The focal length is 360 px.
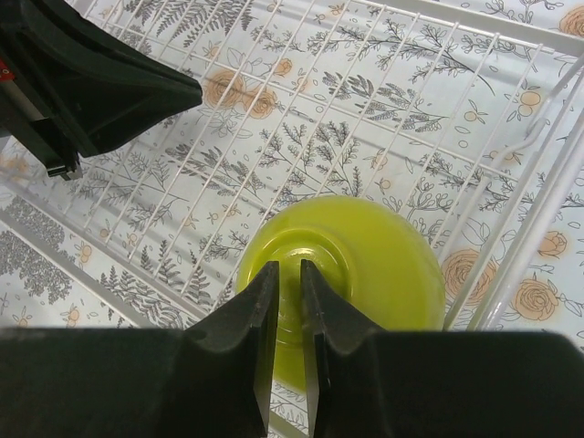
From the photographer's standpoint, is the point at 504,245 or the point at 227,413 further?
the point at 504,245

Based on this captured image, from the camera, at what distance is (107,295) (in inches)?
12.76

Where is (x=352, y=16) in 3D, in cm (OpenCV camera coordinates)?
(5.3, -18.1, 31.2)

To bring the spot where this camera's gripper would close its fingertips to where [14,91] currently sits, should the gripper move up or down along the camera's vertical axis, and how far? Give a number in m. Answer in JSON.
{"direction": "up", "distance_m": 0.078}

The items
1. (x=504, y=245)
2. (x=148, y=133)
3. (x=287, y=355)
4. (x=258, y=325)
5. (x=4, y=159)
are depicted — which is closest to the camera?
(x=258, y=325)

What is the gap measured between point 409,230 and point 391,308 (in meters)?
0.05

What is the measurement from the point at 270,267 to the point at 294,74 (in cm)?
23.6

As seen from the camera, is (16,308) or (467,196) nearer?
(467,196)

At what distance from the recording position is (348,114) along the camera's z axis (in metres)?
0.30

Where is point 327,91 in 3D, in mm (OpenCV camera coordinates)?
(30, -112, 304)

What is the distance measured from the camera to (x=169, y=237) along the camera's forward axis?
1.044 feet

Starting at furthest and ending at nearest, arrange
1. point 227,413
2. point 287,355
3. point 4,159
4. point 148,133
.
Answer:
point 4,159, point 148,133, point 287,355, point 227,413

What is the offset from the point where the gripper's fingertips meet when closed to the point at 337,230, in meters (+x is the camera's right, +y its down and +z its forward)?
(0.021, -0.016, 0.012)

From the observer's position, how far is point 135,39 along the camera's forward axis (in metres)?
0.37

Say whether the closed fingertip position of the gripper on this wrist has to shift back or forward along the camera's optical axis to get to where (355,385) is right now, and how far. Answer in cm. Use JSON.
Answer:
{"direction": "back", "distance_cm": 10.5}

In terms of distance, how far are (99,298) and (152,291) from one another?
0.06m

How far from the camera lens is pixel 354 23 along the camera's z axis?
0.31m

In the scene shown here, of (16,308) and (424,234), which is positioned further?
(16,308)

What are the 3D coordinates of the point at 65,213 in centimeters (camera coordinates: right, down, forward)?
(-22.7, -1.0, 35.5)

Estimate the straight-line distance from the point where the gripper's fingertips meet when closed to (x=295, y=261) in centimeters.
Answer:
0.6

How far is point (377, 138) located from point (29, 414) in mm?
284

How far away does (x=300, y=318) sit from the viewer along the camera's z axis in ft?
0.48

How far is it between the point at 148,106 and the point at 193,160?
9.7 centimetres

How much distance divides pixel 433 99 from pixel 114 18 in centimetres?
34.9

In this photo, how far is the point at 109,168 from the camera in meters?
0.35

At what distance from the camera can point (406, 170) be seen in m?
0.28

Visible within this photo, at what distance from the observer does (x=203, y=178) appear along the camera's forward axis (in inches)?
12.62
